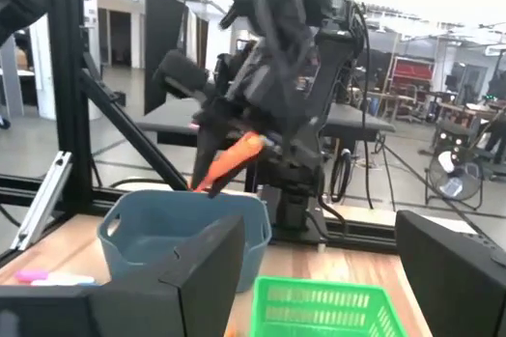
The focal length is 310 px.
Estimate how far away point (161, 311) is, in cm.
5.2
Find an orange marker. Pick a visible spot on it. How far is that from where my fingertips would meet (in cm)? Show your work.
Where the fingertips would meet: pixel (321, 219), depth ≈ 10.9 cm
Orange marker: pixel (247, 147), depth ≈ 32.0 cm
Ahead = object depth - fingertip depth = 32.0 - 10.9 = 21.1 cm
Right of the fingertips ≈ -5.4 cm
Down from the fingertips ≈ -3.8 cm
Total distance = √(ahead² + right² + down²) = √(21.1² + (-5.4)² + (-3.8)²) = 22.1 cm
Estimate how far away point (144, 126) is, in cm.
87.3
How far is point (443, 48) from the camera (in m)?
4.13
